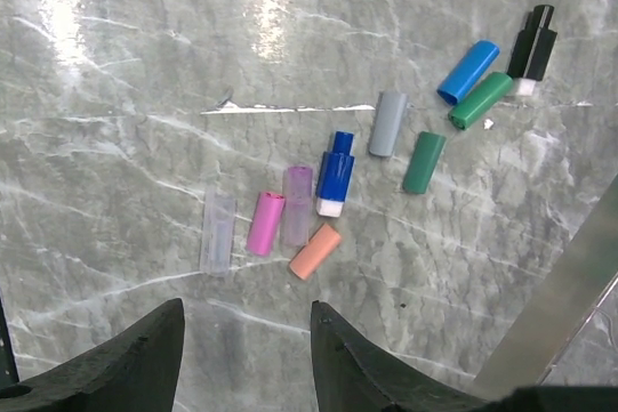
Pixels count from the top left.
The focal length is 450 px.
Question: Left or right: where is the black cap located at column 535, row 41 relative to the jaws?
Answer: right

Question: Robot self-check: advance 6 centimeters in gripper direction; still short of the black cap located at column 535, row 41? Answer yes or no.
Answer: yes

